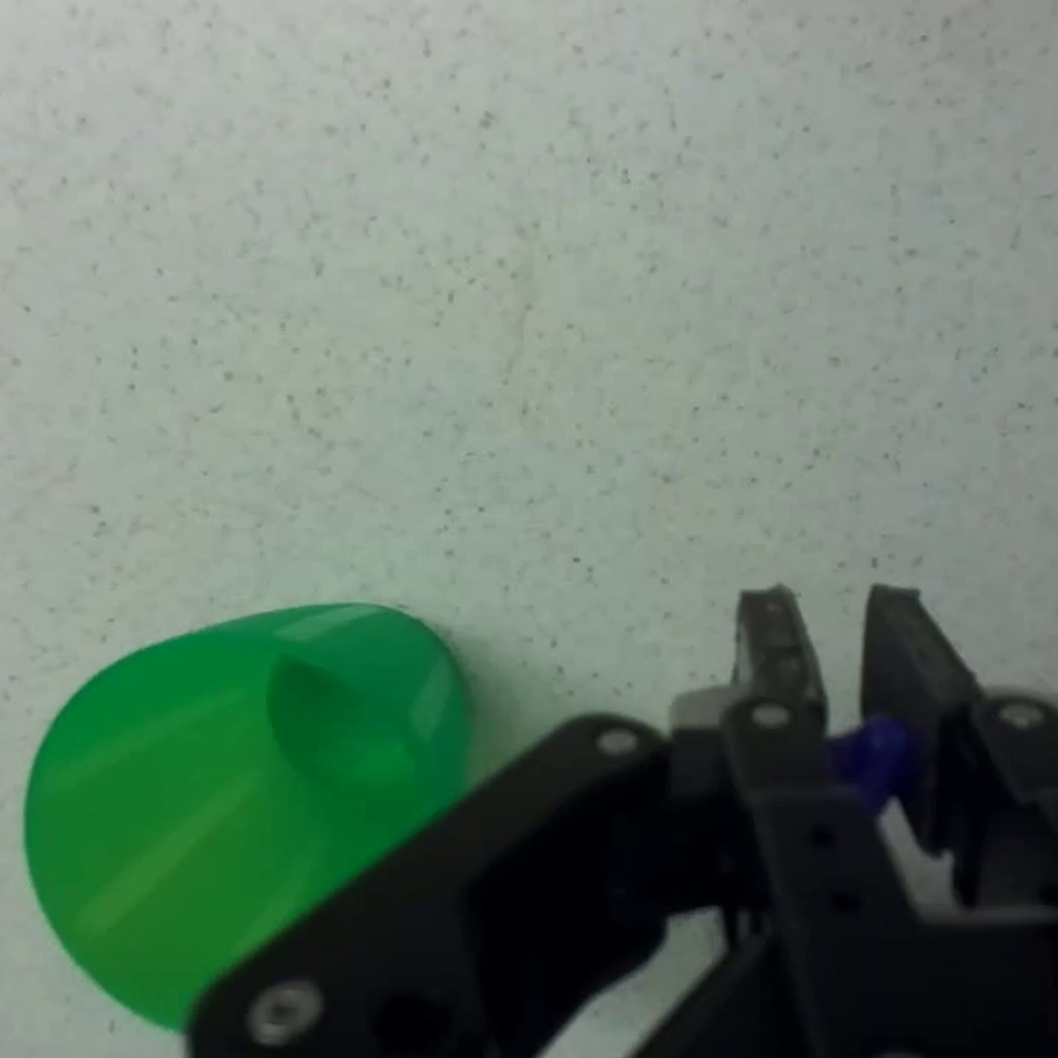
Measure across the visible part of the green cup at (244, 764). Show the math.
True size ≈ 10.1 cm
Edge pixels: (50, 926), (417, 620)
Apparent size = √((417 − 50)² + (926 − 620)²) = 478 px
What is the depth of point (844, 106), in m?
0.241
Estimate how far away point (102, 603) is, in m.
0.274
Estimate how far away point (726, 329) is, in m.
0.252
